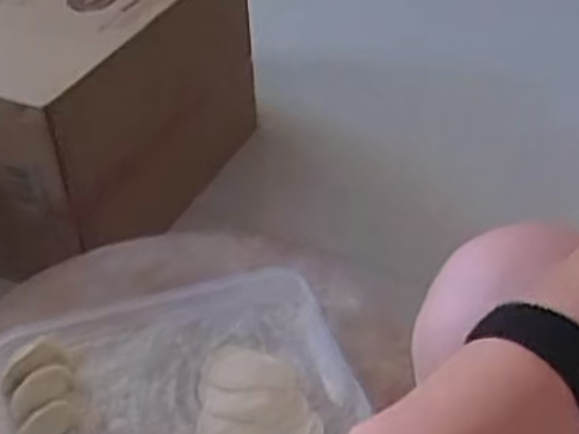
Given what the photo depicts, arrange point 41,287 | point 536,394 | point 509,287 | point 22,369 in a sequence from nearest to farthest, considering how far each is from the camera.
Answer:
point 536,394
point 509,287
point 22,369
point 41,287

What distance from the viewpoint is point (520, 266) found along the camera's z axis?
0.454 meters

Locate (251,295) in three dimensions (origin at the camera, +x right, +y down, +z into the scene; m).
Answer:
(-0.035, 0.073, 0.821)

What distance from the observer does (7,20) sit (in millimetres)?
1071

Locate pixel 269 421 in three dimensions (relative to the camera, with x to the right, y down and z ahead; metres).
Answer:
(-0.015, 0.163, 0.698)

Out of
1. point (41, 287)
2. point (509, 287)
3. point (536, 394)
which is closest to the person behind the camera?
point (536, 394)

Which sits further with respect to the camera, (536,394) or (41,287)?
(41,287)

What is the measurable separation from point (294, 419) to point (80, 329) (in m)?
0.209

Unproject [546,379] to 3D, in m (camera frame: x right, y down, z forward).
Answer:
(0.086, 0.054, 0.289)

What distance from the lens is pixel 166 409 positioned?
735 mm

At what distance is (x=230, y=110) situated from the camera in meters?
1.389

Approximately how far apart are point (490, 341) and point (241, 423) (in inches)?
16.30

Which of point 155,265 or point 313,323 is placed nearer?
point 313,323

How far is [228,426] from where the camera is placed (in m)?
0.692

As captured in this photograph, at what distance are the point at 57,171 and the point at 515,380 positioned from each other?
771mm

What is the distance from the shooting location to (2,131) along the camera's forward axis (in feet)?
3.110

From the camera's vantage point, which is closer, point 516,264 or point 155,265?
point 516,264

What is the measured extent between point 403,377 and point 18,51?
0.664 meters

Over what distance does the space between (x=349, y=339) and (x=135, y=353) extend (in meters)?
0.189

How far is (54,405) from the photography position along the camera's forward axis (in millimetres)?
704

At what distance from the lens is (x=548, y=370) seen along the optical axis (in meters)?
0.292

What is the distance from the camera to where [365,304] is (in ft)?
2.717

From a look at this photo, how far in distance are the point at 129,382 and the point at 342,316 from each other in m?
0.196
